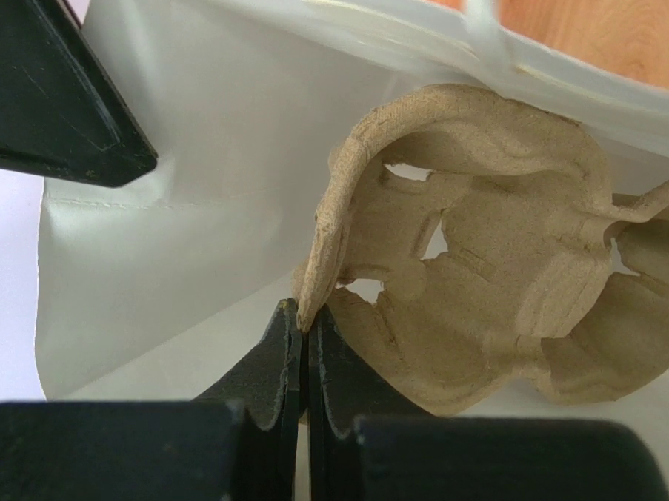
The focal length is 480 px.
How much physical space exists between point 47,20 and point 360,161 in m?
0.065

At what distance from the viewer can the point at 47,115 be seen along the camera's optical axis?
92 millimetres

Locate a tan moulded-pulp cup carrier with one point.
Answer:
[507, 281]

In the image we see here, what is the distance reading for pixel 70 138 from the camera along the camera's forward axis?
0.097 metres

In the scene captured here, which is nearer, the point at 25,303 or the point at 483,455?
the point at 483,455

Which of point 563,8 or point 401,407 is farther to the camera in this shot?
point 563,8

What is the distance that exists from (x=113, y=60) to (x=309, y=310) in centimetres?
7.2

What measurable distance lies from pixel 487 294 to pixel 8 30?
138mm

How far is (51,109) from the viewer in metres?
0.091

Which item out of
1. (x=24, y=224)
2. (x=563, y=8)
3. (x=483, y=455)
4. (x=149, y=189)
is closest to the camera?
(x=483, y=455)

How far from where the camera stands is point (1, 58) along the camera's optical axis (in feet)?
0.267

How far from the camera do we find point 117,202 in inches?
5.18

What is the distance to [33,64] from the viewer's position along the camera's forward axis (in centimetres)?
8.5

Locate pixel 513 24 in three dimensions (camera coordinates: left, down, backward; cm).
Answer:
(-13.0, -16.5, -35.7)

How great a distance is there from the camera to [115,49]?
0.100m

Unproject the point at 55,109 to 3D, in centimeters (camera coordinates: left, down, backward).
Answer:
(5.5, -2.8, -9.2)

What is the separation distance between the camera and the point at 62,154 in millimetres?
98
